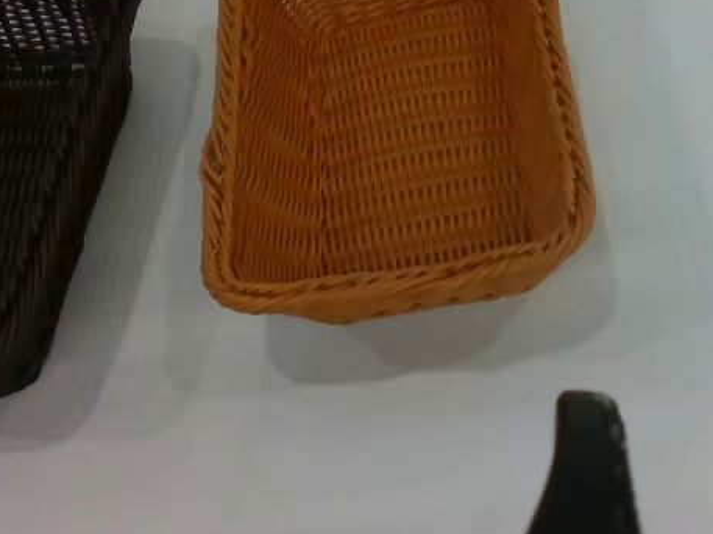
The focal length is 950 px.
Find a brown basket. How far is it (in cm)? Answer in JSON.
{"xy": [395, 96], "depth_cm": 60.7}
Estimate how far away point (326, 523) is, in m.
0.48
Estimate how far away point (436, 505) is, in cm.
47.4
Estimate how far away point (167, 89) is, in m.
0.64
